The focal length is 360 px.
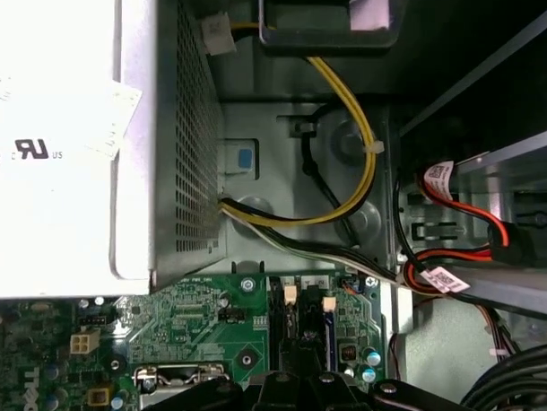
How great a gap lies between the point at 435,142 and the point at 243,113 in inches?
4.63

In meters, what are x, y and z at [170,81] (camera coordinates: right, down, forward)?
(-0.025, -0.030, 0.086)

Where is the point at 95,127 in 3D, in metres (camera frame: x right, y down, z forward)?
(-0.035, -0.015, 0.071)

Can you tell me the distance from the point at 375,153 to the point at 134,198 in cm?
11.2

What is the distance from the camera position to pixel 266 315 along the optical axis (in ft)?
0.678

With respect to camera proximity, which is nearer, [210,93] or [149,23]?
[149,23]

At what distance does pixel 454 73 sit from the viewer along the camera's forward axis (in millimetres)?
187

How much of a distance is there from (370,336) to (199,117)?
159mm

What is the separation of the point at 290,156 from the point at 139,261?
0.170 metres

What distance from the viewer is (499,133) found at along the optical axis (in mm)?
133

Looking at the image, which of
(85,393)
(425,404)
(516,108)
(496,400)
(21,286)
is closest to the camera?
(21,286)

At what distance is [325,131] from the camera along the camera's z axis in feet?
0.759

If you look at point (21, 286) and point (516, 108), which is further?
point (516, 108)

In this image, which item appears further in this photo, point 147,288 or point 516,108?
point 516,108

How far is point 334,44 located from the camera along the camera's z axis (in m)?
0.079

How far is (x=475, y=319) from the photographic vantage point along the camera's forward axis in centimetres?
22.9

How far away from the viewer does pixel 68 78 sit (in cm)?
7.1

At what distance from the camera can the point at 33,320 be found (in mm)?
201

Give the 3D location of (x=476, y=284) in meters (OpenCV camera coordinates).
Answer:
(0.079, 0.030, 0.135)

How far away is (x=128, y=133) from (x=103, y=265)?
1.04 inches

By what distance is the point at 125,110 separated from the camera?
0.071 meters

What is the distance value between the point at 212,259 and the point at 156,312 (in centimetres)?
7.5

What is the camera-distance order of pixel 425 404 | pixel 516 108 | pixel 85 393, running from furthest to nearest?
pixel 85 393
pixel 516 108
pixel 425 404
